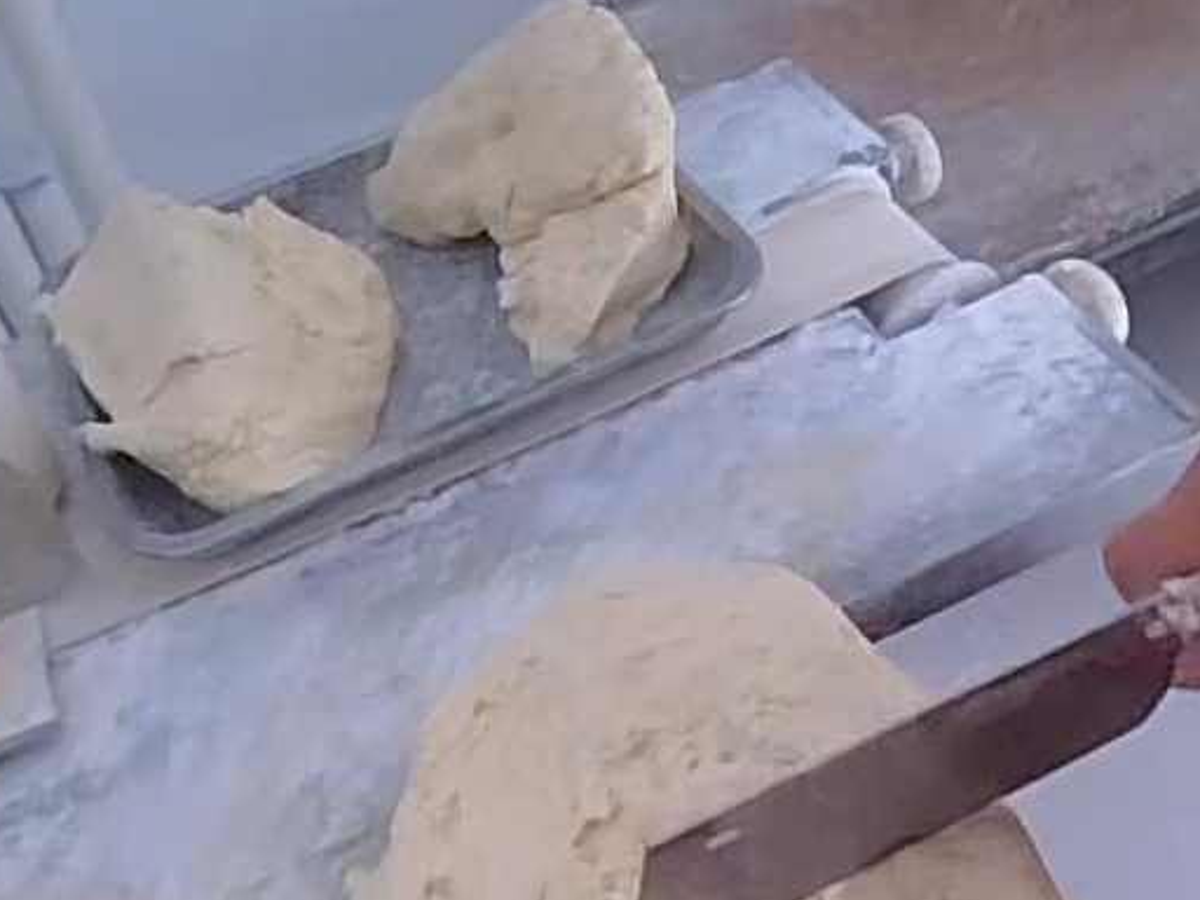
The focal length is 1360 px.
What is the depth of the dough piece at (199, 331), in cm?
69.4
